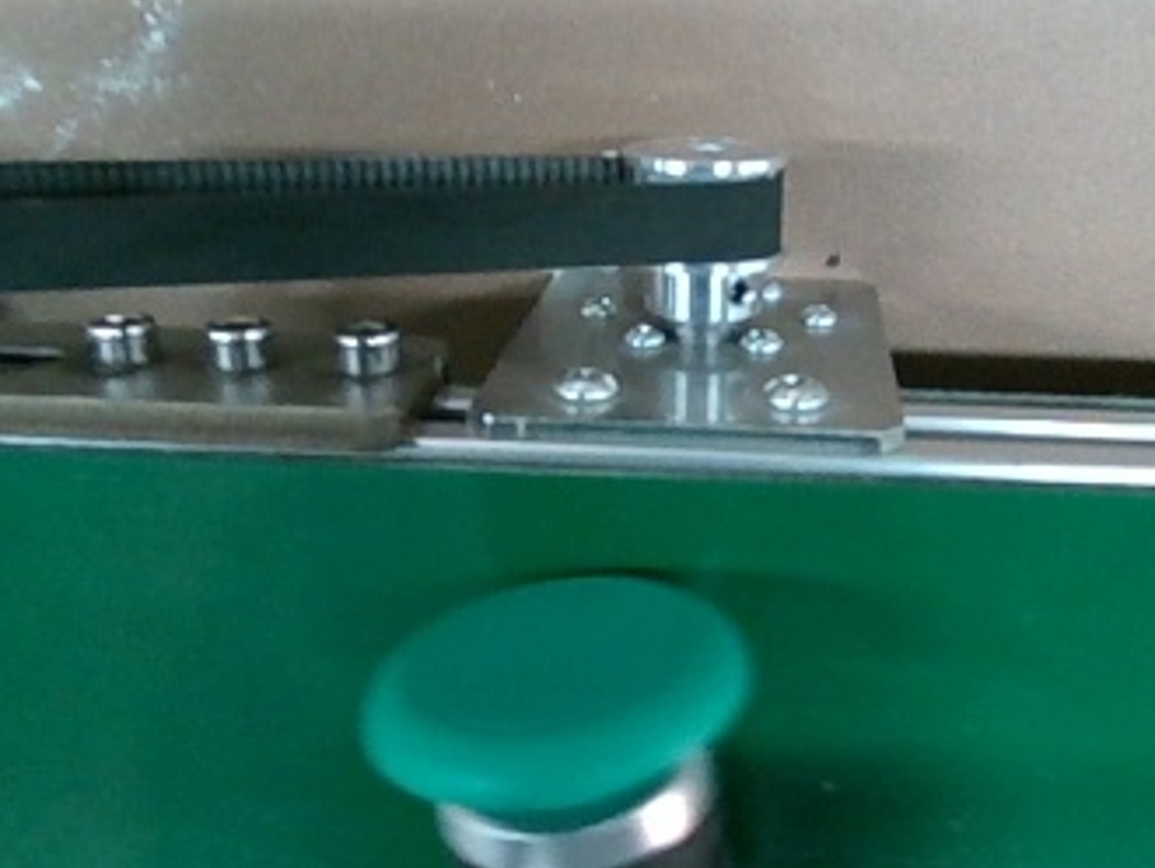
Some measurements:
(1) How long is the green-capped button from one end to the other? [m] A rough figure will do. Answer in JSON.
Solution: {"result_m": 0.04}
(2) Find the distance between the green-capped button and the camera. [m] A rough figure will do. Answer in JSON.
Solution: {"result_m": 0.14}
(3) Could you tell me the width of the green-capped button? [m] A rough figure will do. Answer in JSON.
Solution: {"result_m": 0.03}
